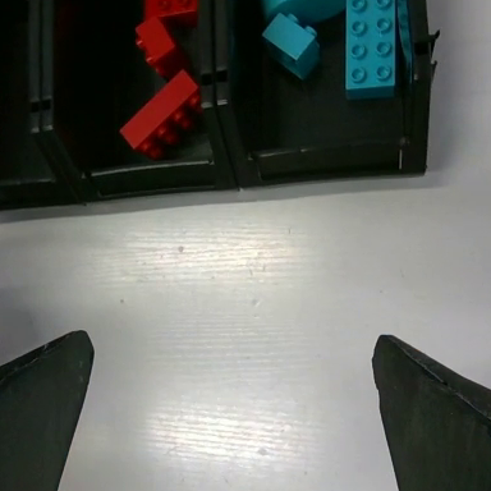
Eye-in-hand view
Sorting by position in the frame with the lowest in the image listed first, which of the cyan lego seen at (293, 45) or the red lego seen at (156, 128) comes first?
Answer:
the red lego
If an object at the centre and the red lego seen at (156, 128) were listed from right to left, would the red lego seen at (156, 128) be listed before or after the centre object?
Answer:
after
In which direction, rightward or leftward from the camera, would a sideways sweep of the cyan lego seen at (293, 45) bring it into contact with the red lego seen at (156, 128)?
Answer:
leftward
